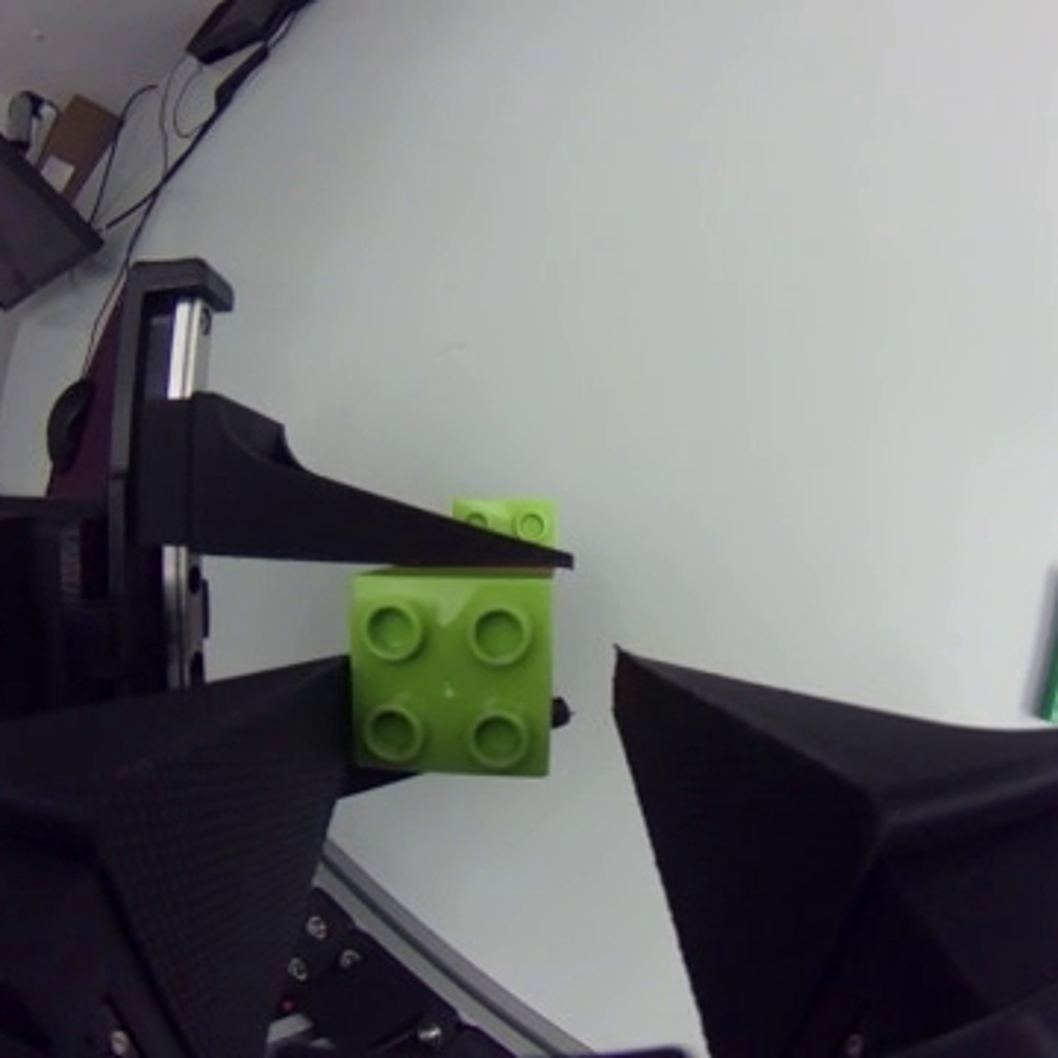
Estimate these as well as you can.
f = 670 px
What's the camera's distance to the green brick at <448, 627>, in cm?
10.2

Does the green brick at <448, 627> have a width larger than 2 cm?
Yes.

